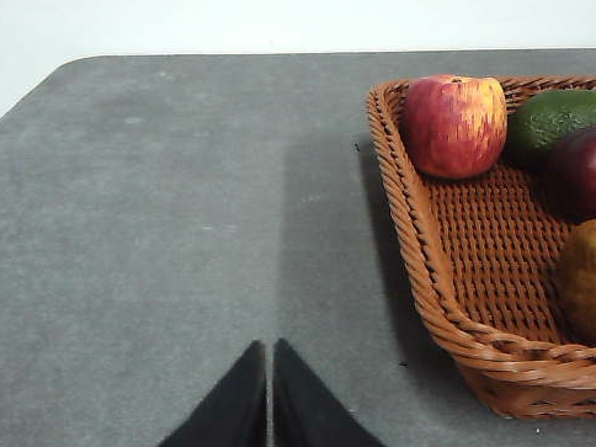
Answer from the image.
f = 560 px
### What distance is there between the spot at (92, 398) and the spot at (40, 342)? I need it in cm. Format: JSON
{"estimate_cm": 5.1}

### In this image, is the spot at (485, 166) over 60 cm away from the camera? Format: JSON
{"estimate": false}

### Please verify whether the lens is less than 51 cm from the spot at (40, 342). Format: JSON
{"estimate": true}

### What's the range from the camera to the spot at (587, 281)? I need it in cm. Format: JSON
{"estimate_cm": 26.0}

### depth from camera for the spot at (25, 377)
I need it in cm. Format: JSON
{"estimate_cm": 26.3}

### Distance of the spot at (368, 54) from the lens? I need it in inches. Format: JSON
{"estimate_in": 27.2}

